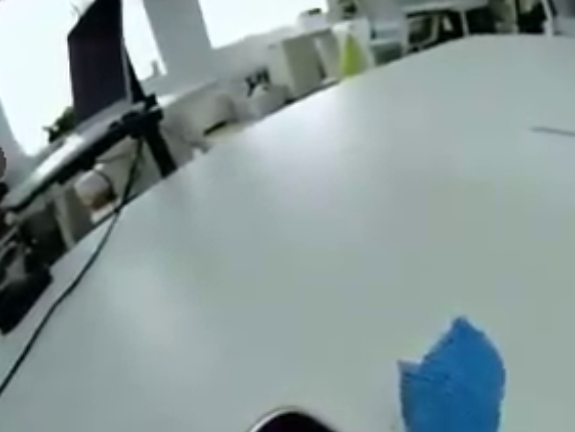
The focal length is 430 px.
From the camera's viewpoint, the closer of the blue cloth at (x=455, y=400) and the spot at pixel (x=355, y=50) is the blue cloth at (x=455, y=400).
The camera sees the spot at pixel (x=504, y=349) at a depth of 15.6 centimetres.
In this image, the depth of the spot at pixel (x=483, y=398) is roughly 10.0 centimetres.
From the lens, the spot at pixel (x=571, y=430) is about 11.2 centimetres away.
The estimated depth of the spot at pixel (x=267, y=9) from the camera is 470.7 centimetres.
